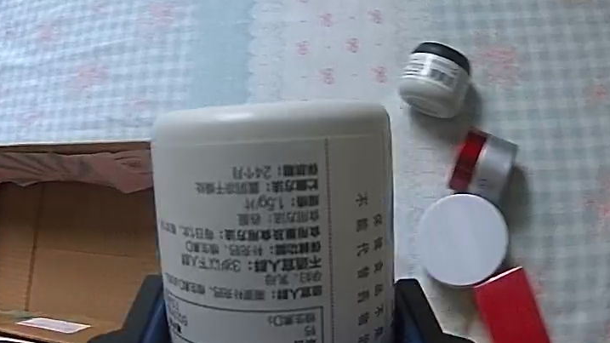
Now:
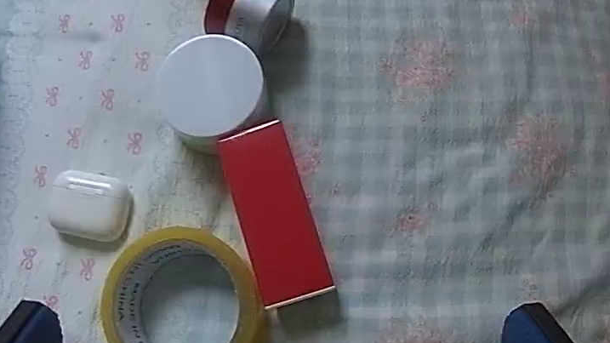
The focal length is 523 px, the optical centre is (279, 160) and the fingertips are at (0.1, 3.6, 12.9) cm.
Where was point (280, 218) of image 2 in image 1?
out of view
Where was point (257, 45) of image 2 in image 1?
[497, 200]
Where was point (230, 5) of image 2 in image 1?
[472, 167]
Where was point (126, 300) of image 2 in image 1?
out of view
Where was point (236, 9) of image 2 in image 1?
[479, 171]
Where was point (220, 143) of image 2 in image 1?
[475, 288]
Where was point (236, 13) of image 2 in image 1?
[478, 174]
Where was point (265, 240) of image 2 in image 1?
out of view
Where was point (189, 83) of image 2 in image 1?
[444, 238]
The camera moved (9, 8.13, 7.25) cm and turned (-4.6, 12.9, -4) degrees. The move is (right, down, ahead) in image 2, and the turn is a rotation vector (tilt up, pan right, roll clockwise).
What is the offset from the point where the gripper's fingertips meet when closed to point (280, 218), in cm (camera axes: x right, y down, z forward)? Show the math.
In image 1: out of view, so can't triangulate
Estimated depth ≈ 29.6 cm
Right of the camera = (x − centre x) × depth ÷ focal length = (280 − 279) × 29.6 ÷ 523 = 0.1 cm
Down from the camera = (y − centre y) × depth ÷ focal length = (218 − 160) × 29.6 ÷ 523 = 3.3 cm
Offset = (right, down, depth) − fingertips = (0.1, 3.3, 29.6) − (0.1, 3.6, 12.9) = (0.0, -0.3, 16.7) cm
Between the fingers? no
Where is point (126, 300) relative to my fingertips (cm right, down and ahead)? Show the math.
In image 1: out of view, so can't triangulate
Estimated depth ≈ 30.9 cm
Right of the camera ≈ -9.6 cm
Down from the camera ≈ 8.7 cm
Offset = (right, down, depth) − fingertips = (-9.6, 8.7, 30.9) − (0.1, 3.6, 12.9) = (-9.7, 5.1, 18.0) cm
Between the fingers? no
